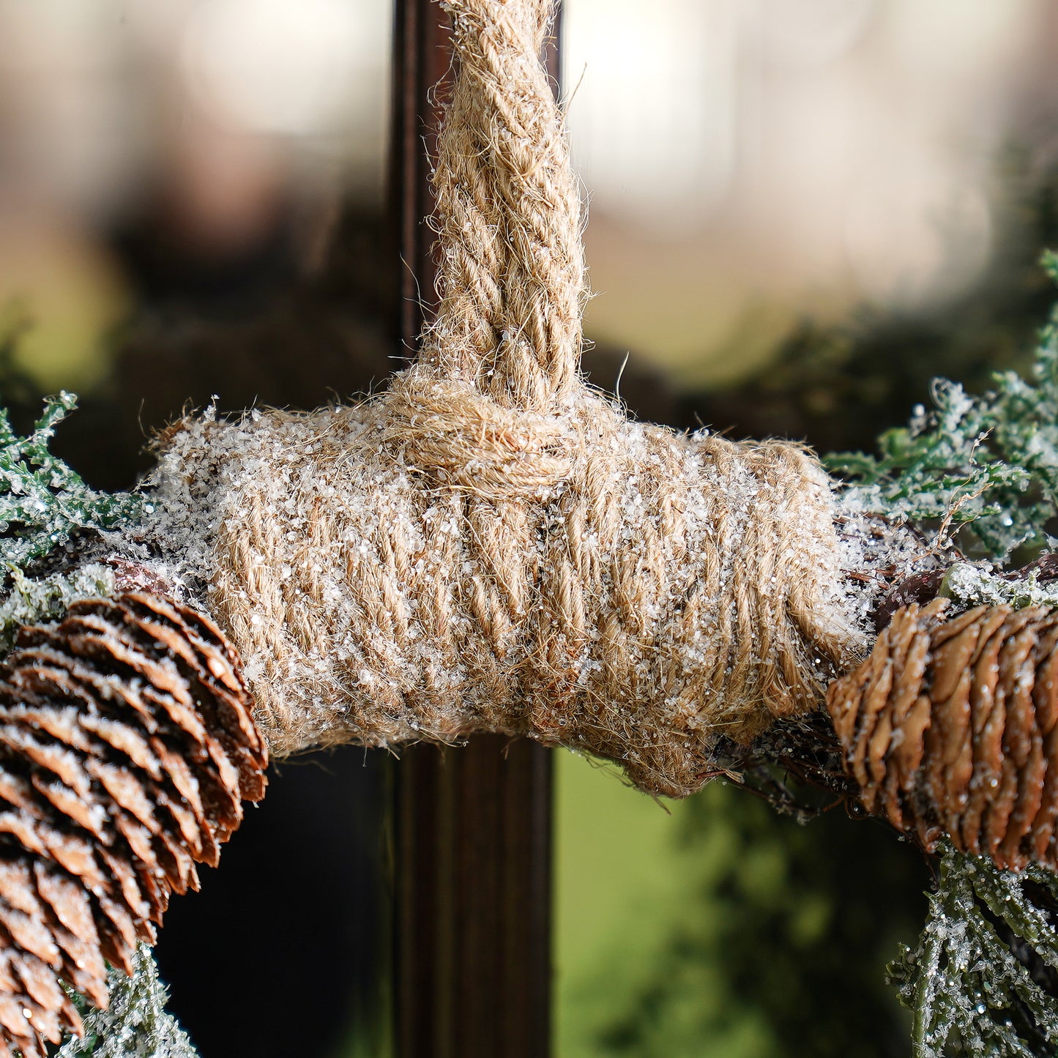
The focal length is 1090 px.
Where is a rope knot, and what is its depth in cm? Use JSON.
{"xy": [473, 438], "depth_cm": 11.7}
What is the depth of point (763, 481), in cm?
12.4
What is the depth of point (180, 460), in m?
0.126
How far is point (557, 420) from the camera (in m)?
0.121
